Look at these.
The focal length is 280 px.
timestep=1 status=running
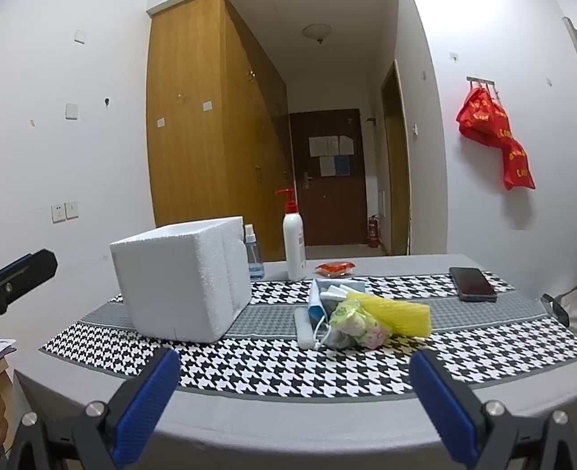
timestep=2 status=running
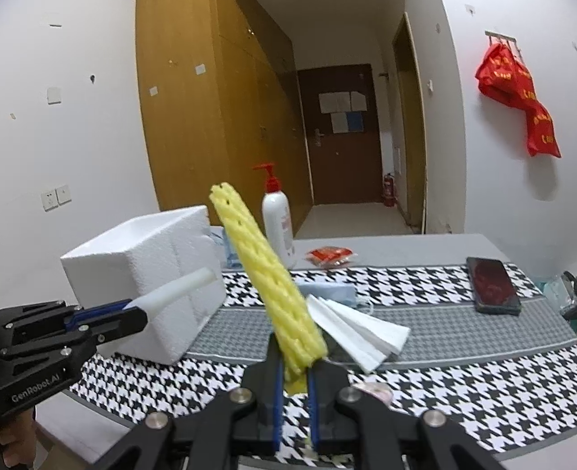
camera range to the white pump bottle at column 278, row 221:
19 inches.
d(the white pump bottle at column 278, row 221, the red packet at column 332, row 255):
5 inches.
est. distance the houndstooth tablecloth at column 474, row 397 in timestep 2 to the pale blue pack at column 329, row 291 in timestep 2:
9 inches.
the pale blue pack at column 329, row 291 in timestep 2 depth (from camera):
15 inches.
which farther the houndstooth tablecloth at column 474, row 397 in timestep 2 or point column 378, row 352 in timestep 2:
Point column 378, row 352 in timestep 2.
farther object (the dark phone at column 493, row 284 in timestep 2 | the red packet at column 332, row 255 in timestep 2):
The red packet.
